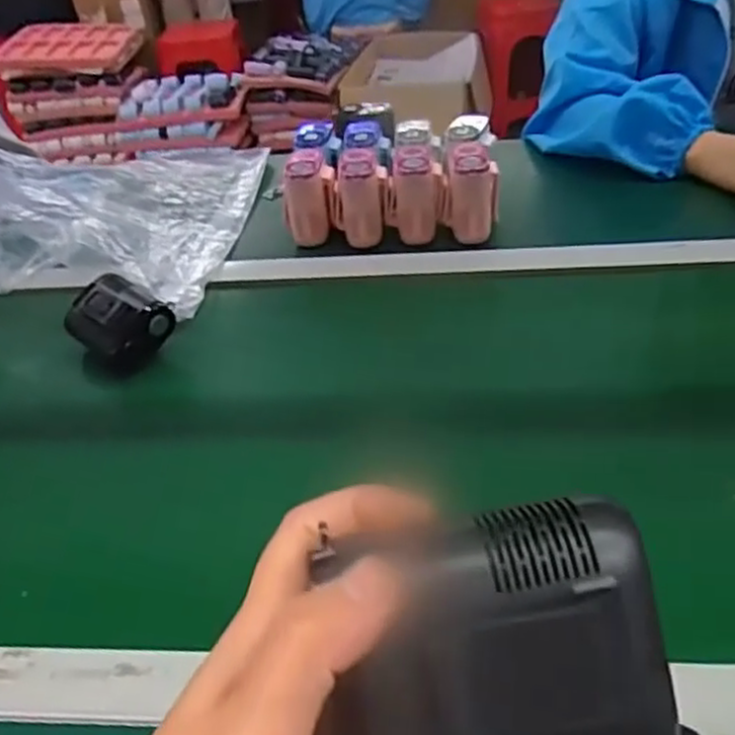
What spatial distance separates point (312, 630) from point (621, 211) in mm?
893

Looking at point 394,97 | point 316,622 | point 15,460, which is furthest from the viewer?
point 394,97

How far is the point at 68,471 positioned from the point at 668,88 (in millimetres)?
905

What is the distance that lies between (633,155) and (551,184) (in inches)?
5.61

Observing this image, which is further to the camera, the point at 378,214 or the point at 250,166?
the point at 250,166

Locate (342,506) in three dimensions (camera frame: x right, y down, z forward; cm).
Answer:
(-0.7, 3.9, 20.9)

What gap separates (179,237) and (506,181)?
0.456 meters

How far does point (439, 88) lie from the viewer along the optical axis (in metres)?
2.604

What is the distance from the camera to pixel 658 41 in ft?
3.313

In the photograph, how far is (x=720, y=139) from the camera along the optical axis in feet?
2.656

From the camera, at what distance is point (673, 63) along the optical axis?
3.352 ft

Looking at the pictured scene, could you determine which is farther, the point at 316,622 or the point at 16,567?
the point at 16,567

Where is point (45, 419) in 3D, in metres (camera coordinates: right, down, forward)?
(-0.419, 0.068, 0.975)

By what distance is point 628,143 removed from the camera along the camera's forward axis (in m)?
0.859

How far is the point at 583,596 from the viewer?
174 millimetres

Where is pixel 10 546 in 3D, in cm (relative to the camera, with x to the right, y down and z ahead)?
(-46.3, 23.3, 97.0)

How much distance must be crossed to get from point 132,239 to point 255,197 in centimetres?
19.8

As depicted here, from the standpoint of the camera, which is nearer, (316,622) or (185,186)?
(316,622)

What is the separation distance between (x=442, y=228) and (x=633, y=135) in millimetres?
262

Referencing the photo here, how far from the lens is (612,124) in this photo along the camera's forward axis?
0.863 meters

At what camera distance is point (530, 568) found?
6.97 inches

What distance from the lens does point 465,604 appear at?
6.79 inches

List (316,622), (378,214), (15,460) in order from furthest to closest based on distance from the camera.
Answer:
(15,460), (378,214), (316,622)
